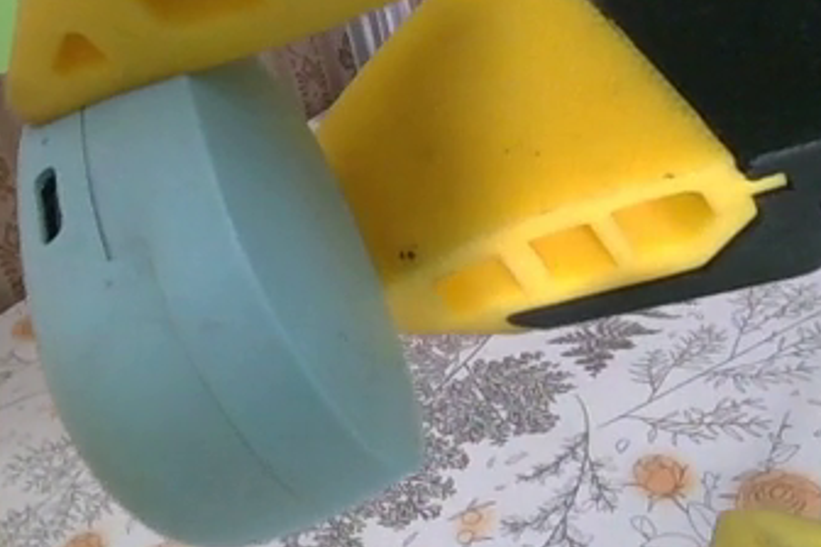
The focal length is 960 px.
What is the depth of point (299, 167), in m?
0.098
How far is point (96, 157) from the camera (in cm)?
8.6
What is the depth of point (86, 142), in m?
0.088
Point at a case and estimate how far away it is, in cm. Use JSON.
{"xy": [206, 340], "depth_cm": 7.6}
